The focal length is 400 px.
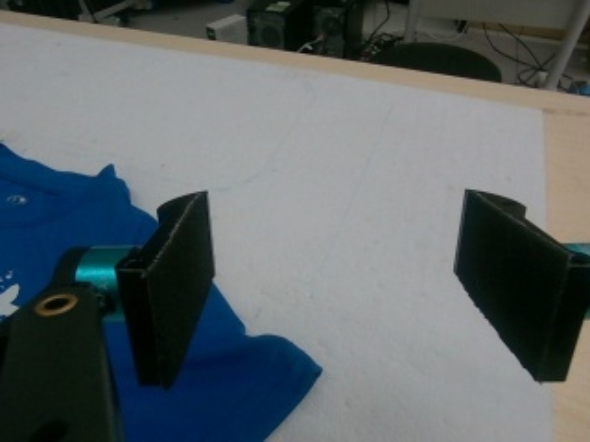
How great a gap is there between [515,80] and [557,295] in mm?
1993

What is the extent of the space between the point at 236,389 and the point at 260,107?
0.845 feet

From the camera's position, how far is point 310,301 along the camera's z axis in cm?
22.0

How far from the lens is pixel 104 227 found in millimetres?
252

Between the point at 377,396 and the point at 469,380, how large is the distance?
0.045m

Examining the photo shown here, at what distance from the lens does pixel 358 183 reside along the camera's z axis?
0.288 metres

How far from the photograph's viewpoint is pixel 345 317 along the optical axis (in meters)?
0.212

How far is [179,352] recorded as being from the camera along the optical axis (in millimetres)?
82

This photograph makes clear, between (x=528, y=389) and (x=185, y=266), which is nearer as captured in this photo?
(x=185, y=266)

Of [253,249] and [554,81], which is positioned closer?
[253,249]

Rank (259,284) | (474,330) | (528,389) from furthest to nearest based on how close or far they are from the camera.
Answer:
1. (259,284)
2. (474,330)
3. (528,389)

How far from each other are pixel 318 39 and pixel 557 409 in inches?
67.25

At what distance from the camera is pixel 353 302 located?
21.8 cm

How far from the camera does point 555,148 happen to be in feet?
1.097

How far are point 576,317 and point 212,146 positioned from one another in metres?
0.290

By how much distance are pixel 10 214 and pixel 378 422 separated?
0.267 m

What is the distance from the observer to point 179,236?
86 millimetres

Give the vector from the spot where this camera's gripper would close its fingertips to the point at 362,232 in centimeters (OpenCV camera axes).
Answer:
(3.4, 0.1, 14.2)

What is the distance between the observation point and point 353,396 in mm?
184

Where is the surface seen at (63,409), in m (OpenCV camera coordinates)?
(-0.027, 0.022, 0.046)

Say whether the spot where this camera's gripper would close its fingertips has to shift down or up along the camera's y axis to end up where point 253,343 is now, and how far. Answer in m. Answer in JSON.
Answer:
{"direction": "down", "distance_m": 0.052}

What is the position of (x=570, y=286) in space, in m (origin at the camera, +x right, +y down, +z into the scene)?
(0.048, 0.011, 0.069)

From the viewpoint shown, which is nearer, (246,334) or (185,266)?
(185,266)

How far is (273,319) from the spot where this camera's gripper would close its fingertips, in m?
0.112

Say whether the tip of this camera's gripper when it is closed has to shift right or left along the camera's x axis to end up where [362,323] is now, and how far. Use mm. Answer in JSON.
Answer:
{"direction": "right", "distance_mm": 26}

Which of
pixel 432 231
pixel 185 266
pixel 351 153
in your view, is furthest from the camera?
pixel 351 153

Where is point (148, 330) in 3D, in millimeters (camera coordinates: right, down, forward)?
(-27, 20, 72)
